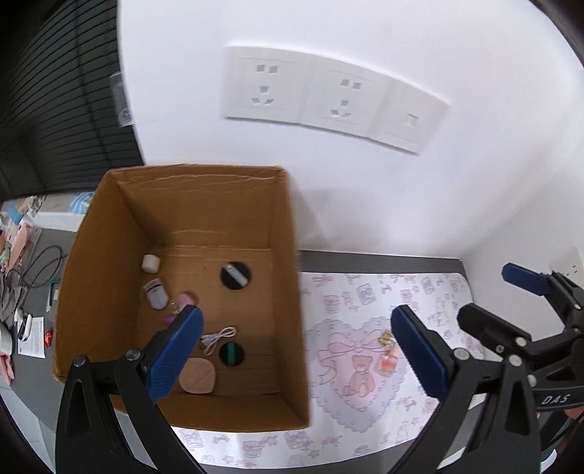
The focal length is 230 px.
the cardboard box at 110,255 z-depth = 25.3 cm.
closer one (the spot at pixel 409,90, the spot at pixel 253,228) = The spot at pixel 409,90.
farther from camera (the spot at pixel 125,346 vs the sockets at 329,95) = The spot at pixel 125,346.
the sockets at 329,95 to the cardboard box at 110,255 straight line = 36.7 cm.
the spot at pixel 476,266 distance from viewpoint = 50.4 cm.
